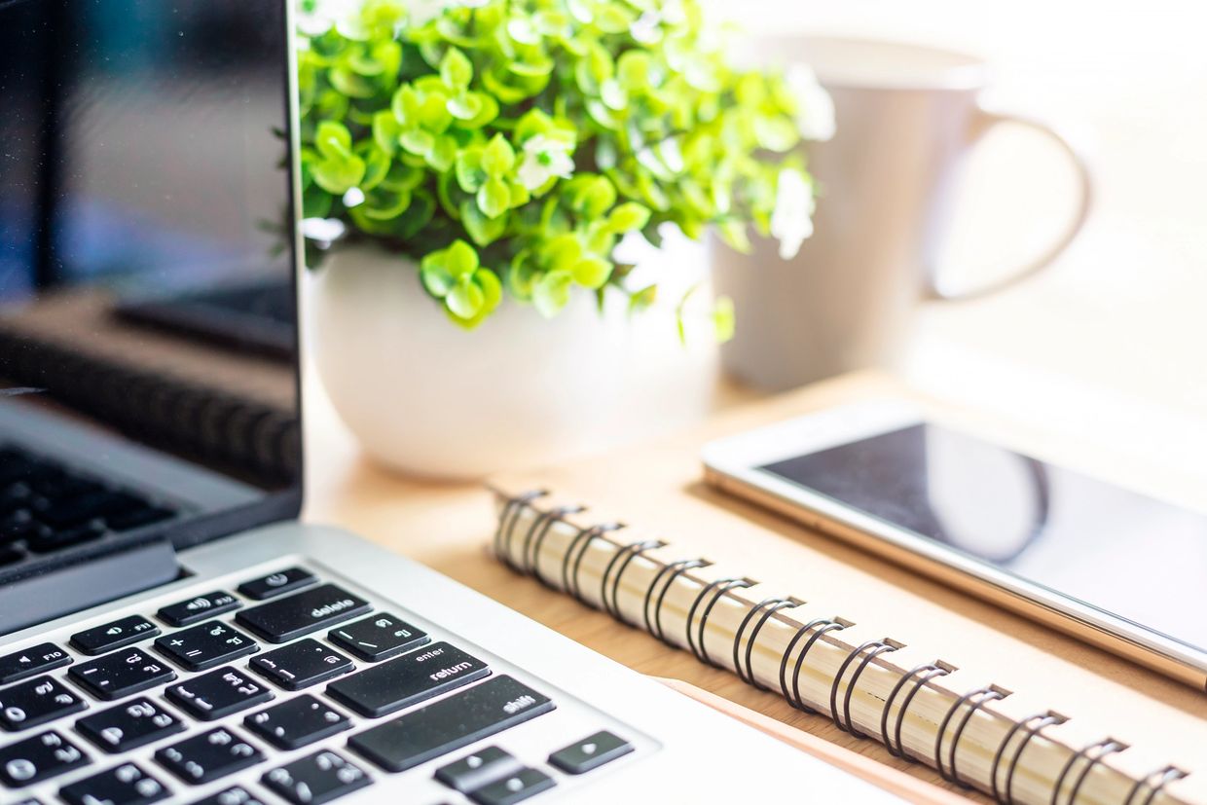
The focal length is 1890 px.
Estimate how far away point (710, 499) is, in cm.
45.6
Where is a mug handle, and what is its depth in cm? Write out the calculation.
Location: (1060, 242)
Endpoints: (985, 296), (1055, 129)
Span in pixels = sqrt((1055 - 985)^2 + (296 - 129)^2) = 181 px
Physical span ≈ 5.0 cm
Depth = focal length * physical span / span in pixels = 1890 * 5.0 / 181 = 52.2 cm
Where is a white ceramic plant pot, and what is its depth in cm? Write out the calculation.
Location: (502, 370)
Endpoints: (317, 358), (713, 381)
Span in pixels = sqrt((713 - 317)^2 + (381 - 358)^2) = 397 px
Physical span ≈ 10.1 cm
Depth = focal length * physical span / span in pixels = 1890 * 10.1 / 397 = 48.1 cm
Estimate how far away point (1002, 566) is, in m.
0.41
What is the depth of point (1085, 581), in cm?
40.4
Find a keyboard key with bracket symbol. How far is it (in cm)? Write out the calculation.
Location: (297, 722)
Endpoints: (246, 725), (347, 719)
Span in pixels = sqrt((347 - 246)^2 + (725 - 719)^2) = 101 px
Physical span ≈ 1.9 cm
Depth = focal length * physical span / span in pixels = 1890 * 1.9 / 101 = 35.6 cm
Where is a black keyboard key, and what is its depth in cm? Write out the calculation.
Location: (449, 724)
Endpoints: (360, 753), (543, 695)
Span in pixels = sqrt((543 - 360)^2 + (753 - 695)^2) = 192 px
Physical span ≈ 3.6 cm
Depth = focal length * physical span / span in pixels = 1890 * 3.6 / 192 = 35.4 cm
